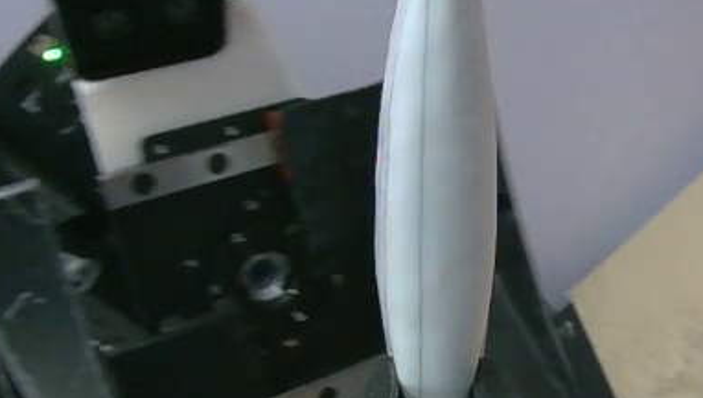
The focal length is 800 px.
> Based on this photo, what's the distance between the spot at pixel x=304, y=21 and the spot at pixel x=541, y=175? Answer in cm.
26.1cm
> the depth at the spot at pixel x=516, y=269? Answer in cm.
21.3cm
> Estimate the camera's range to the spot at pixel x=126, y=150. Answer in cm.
22.7cm
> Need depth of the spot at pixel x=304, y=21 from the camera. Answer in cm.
67.2cm
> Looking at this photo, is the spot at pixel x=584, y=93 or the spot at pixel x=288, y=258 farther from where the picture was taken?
the spot at pixel x=584, y=93
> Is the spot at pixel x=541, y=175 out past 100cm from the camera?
no
